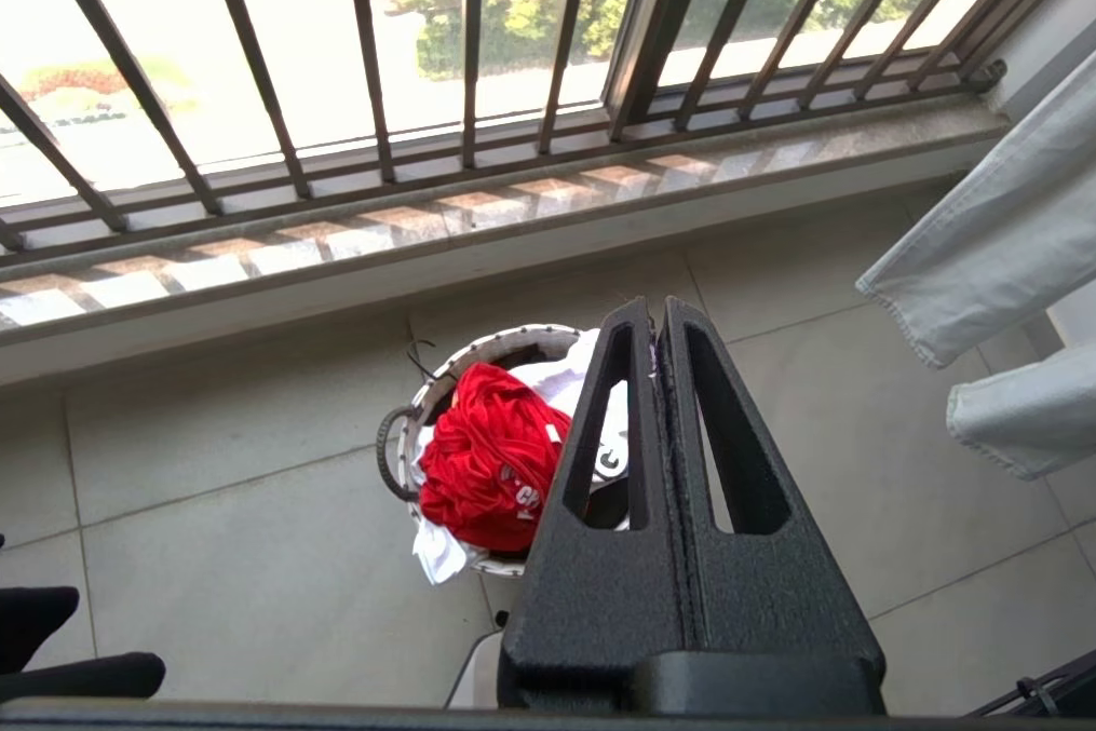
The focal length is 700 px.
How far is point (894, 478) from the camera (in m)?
1.507
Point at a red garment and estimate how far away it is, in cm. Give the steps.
Pixel: (488, 459)
Edges: (462, 540), (515, 379)
Apparent span = √((515 − 462)² + (540 − 379)²) = 169 px
Actual span ≈ 23.4 cm
Depth = focal length × actual span ÷ apparent span = 700 × 23.4 ÷ 169 = 96.9 cm
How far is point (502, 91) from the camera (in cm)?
104.4
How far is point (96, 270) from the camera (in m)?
1.061
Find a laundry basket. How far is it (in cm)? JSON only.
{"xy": [541, 338], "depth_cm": 110.1}
